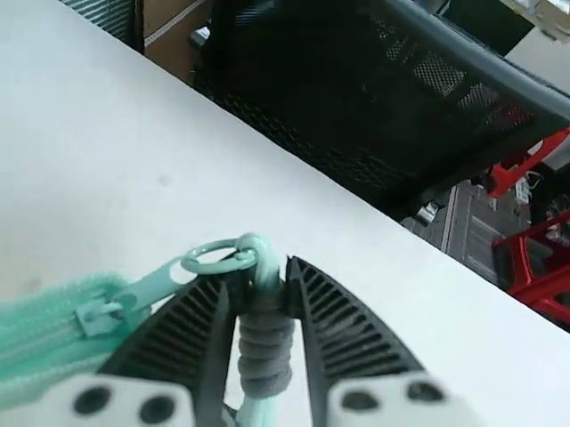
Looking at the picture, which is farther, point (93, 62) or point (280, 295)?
point (93, 62)

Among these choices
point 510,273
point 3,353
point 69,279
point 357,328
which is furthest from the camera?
point 510,273

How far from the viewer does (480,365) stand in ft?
1.272

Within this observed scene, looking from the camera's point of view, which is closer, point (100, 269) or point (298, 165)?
point (100, 269)

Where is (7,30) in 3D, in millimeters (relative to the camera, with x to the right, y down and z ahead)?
(-276, -177, 382)

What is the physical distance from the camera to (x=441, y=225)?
1629 millimetres

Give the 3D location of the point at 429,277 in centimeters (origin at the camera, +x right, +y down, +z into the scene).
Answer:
(14.3, 6.7, 42.4)

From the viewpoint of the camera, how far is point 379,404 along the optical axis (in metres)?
0.074

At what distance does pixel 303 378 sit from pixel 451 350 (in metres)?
0.159

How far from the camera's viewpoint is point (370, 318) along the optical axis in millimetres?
103

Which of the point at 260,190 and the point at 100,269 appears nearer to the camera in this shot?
the point at 100,269

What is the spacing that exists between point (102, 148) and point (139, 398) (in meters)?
0.328

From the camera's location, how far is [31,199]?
30.7cm

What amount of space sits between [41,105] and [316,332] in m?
0.365

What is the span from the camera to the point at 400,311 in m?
0.384

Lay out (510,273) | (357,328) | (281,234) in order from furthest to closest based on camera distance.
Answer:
1. (510,273)
2. (281,234)
3. (357,328)

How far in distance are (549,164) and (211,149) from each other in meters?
2.070

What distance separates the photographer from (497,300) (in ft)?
1.465

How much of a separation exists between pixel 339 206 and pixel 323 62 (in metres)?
0.185

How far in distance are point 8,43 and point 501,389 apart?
0.570m

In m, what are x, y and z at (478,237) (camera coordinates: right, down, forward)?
(0.774, 0.097, 1.688)

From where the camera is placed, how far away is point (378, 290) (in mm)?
389

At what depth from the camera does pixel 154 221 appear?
33.7cm
